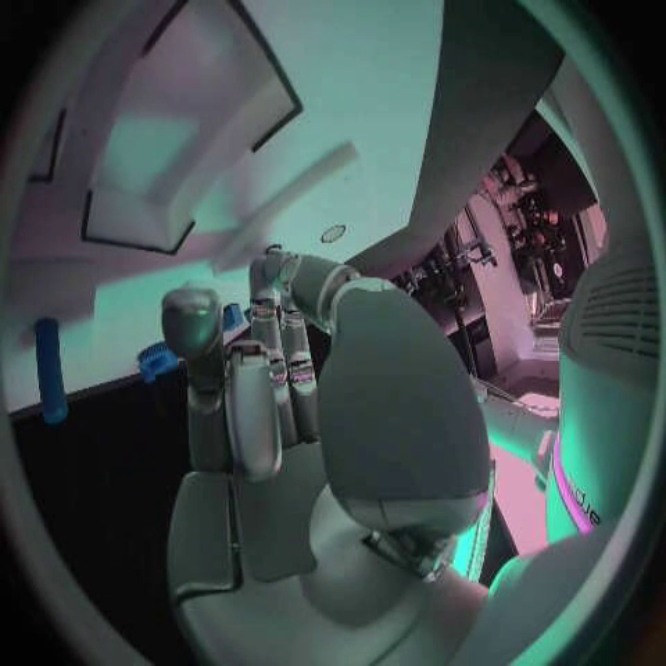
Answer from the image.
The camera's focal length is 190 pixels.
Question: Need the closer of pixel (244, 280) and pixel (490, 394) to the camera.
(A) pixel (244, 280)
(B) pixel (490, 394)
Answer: (A)

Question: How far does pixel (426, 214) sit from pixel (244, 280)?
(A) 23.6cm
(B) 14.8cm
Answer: (A)

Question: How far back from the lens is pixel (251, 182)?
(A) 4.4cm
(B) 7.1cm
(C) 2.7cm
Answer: (B)

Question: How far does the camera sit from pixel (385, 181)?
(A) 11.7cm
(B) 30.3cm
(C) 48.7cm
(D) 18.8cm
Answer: (A)

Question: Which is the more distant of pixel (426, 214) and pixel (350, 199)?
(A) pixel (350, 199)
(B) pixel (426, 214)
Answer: (B)

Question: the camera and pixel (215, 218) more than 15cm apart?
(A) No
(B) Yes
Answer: (A)

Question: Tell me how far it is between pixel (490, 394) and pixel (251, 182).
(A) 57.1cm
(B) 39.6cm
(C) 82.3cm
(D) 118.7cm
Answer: (A)

